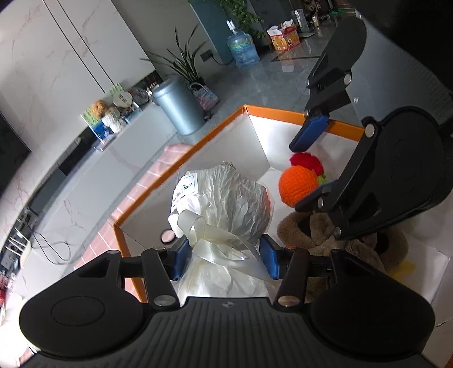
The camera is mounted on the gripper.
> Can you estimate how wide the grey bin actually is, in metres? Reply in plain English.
Somewhere near 0.23 meters.
